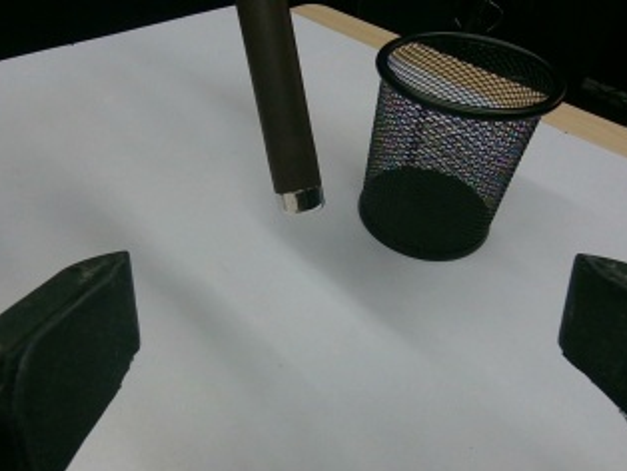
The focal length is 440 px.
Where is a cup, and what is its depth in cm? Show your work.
Position in the image: (470, 88)
Endpoints: (448, 257), (475, 37)
Size in the image = sqrt((475 - 448)^2 + (257 - 37)^2) = 222 px
Physical size: about 12.3 cm
Distance from the camera = focal length * physical size / size in the image = 440 * 12.3 / 222 = 24.4 cm
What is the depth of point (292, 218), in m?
0.27
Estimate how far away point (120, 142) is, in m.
0.32
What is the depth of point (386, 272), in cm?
24.4
